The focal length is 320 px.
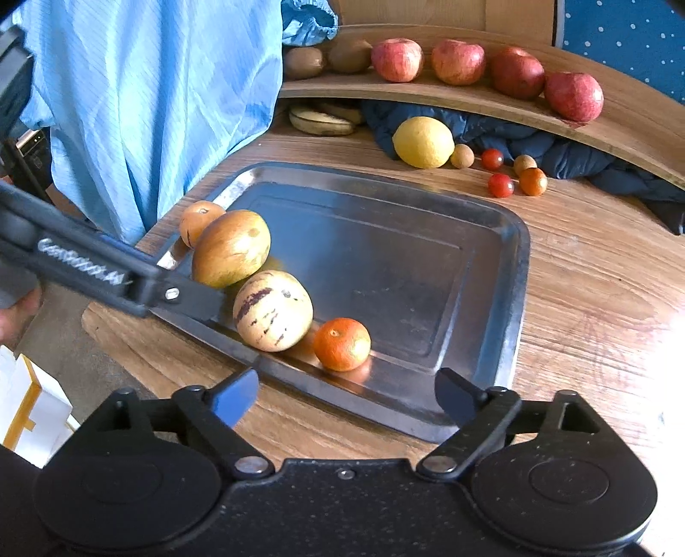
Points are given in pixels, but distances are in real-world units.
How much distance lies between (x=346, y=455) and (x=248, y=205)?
0.25m

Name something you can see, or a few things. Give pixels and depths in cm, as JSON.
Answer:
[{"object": "pale striped fruit", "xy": [272, 310], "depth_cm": 17.7}, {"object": "small orange", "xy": [341, 344], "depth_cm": 17.9}]

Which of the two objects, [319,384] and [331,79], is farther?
[331,79]

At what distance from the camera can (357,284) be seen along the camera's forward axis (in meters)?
0.23

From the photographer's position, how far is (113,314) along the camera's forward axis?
9.63 inches

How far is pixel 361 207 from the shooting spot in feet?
0.92

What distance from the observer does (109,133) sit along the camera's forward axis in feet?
0.79

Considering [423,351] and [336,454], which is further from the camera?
[423,351]

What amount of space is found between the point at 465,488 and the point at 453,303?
175 mm

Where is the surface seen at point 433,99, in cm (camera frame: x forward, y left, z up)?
(29.0, -9.3, 21.0)

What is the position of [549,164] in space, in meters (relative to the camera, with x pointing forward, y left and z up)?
(0.283, -0.226, 0.144)

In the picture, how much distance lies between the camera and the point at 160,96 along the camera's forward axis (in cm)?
27.4

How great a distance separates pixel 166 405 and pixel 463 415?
3.82 inches

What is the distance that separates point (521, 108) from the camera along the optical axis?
262 mm

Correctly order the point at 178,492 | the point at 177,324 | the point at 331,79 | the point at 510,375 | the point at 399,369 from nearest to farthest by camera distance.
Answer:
1. the point at 178,492
2. the point at 510,375
3. the point at 399,369
4. the point at 177,324
5. the point at 331,79

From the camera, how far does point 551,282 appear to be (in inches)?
8.33

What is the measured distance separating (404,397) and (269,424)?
83 mm

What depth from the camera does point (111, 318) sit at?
24.1cm
